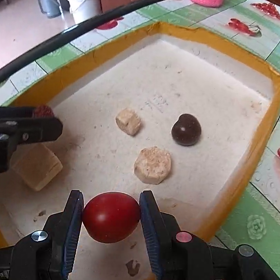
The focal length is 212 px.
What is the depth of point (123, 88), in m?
0.227
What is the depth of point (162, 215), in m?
0.095
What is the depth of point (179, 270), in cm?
6.3
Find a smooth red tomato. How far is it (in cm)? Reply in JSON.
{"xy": [111, 216], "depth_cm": 10.5}
